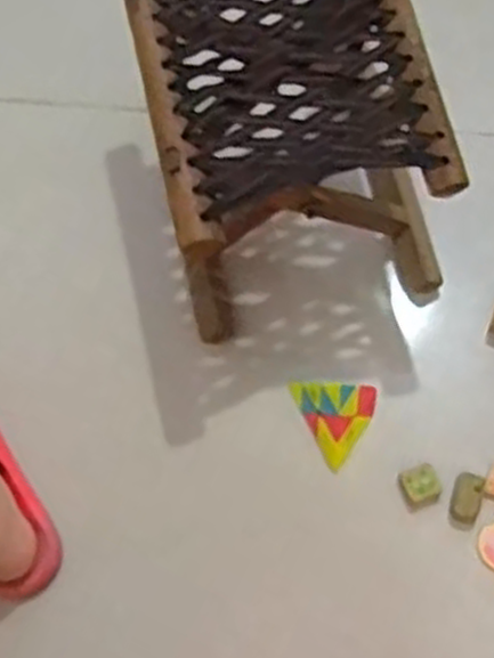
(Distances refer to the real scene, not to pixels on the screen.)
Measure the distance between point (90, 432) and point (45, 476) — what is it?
0.058m

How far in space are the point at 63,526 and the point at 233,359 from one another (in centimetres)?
22.3

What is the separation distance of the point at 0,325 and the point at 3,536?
246 millimetres

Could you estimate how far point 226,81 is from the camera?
2.476 ft

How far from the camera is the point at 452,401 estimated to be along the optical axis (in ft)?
2.742

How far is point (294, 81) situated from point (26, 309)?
34.6 cm

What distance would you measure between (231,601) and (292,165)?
0.380m

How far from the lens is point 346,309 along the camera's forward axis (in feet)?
2.893

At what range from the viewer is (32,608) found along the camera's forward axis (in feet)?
2.570

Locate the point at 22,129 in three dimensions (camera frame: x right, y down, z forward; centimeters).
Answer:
(-23.3, -20.4, 97.9)

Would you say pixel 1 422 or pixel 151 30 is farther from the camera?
pixel 1 422

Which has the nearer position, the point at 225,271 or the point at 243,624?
the point at 243,624

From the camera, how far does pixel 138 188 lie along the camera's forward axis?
3.119 feet

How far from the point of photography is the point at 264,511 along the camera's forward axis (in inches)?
31.59

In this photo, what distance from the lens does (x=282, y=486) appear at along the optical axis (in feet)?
2.652

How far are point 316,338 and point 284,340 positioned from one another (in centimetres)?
3.1

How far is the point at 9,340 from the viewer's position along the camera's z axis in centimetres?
88.8

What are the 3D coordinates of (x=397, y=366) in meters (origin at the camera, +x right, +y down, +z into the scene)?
(0.146, 0.037, 0.852)

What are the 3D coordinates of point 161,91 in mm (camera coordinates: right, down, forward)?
(-68, -188, 751)

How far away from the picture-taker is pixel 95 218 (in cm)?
93.7

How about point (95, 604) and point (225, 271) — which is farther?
point (225, 271)
